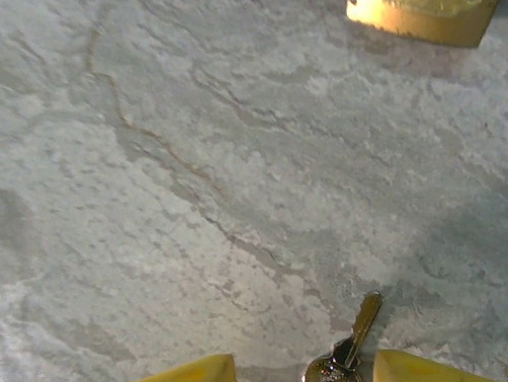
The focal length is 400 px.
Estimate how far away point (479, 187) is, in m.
0.094
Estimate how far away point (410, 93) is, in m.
0.093
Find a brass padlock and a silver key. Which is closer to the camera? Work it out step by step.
Brass padlock: pixel (447, 11), depth ≈ 7.7 cm
Silver key: pixel (333, 381), depth ≈ 10.4 cm
Depths: 7.7 < 10.4
Closer to the camera: brass padlock
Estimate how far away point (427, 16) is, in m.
0.078
